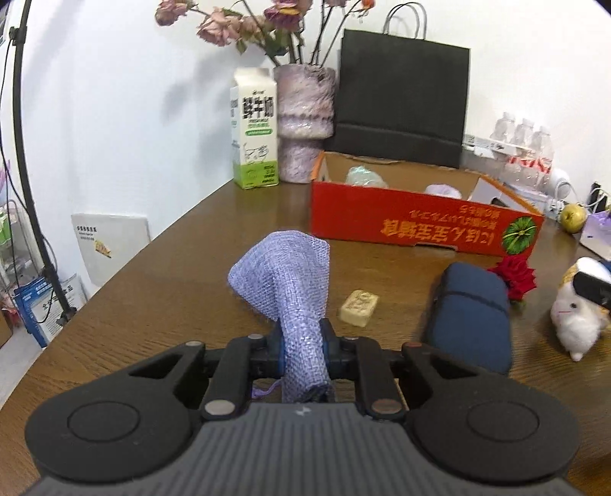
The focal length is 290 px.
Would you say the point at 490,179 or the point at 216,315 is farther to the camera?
the point at 490,179

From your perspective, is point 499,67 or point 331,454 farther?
point 499,67

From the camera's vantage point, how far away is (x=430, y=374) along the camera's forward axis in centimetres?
7.1

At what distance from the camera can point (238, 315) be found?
0.733 ft

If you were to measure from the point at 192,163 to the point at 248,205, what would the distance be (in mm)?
357

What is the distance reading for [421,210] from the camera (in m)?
0.309

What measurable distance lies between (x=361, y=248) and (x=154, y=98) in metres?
0.690

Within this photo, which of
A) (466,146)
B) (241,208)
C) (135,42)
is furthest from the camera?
(135,42)

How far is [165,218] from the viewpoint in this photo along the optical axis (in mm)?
784

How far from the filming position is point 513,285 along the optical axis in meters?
0.230

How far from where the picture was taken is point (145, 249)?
1.021 feet

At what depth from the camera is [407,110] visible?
0.462 metres

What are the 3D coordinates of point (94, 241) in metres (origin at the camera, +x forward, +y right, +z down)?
(0.864, -0.794, -0.050)

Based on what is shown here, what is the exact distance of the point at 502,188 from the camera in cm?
39.9

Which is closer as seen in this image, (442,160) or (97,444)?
(97,444)

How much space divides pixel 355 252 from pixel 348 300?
0.103 metres

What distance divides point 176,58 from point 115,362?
72.5cm

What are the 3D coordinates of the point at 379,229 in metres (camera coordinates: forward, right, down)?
(0.330, 0.089, -0.031)

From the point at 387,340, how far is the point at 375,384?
143 mm

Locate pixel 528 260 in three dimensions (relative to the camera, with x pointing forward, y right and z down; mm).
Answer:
(324, 329, 8)

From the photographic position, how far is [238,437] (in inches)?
1.91

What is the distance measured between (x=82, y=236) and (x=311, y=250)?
1.103 meters

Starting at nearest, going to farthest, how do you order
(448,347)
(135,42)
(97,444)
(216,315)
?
(97,444) → (448,347) → (216,315) → (135,42)
